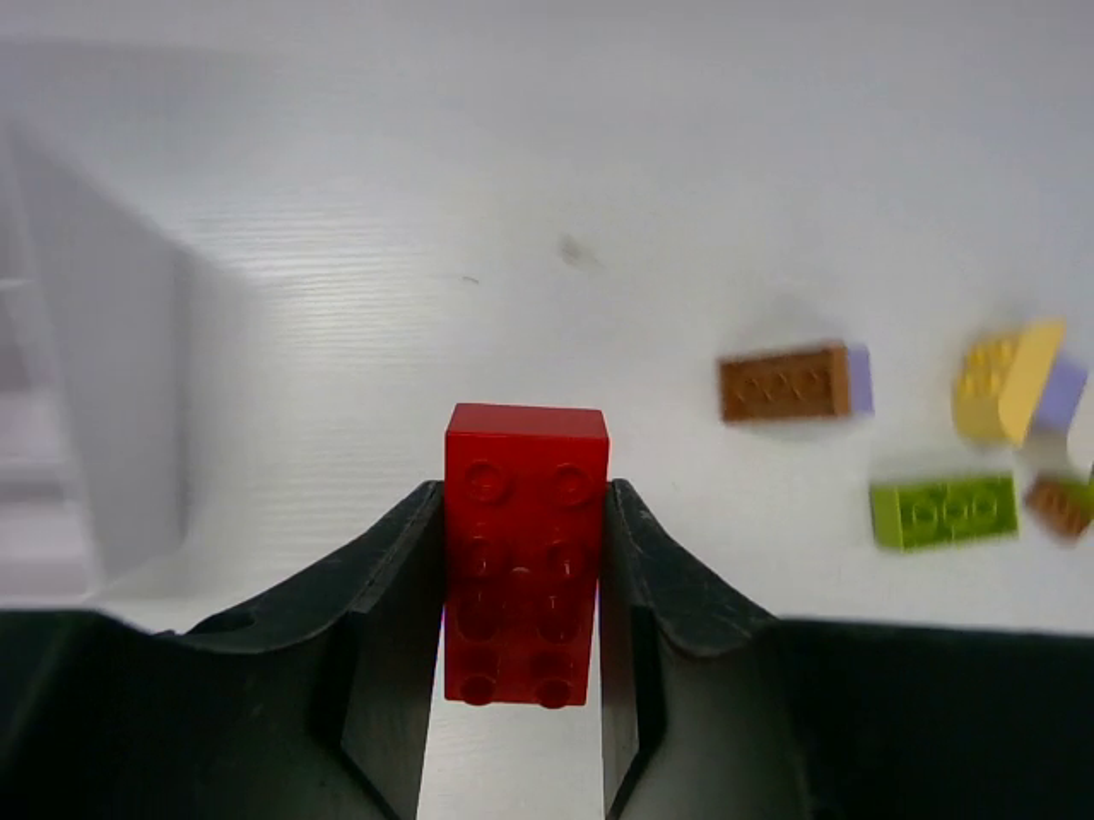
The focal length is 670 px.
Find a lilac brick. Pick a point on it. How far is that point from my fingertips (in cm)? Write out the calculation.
Where the fingertips would meet: at (515, 496), depth ≈ 14.9 cm
Lilac brick: at (1065, 385), depth ≈ 31.1 cm
Ahead = object depth − fingertip depth = 31.1 − 14.9 = 16.2 cm
Right of the fingertips ≈ 25.3 cm
Down from the fingertips ≈ -3.4 cm
Distance = √(ahead² + right² + down²) = √(16.2² + 25.3² + (-3.4)²) = 30.2 cm
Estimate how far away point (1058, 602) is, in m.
0.343
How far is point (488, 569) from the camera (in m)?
0.131
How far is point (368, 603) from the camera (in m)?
0.083
